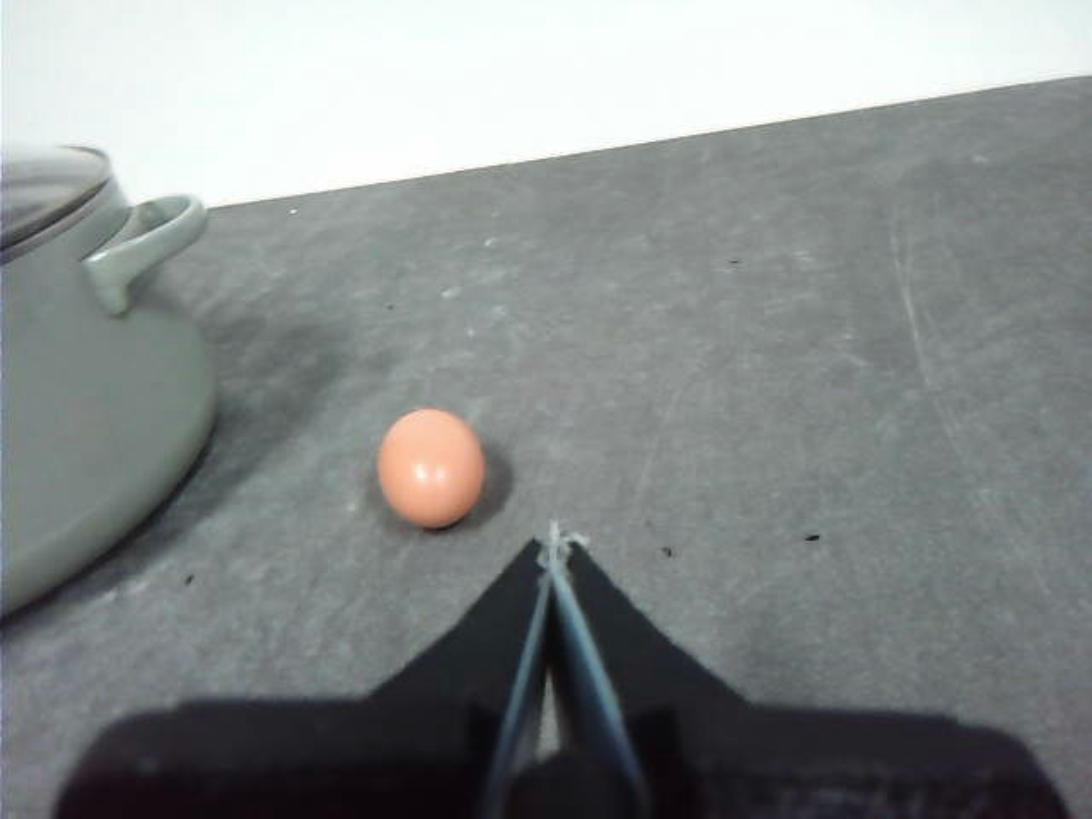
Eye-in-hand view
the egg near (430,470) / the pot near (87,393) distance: 5.3 in.
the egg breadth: 1.7 in.
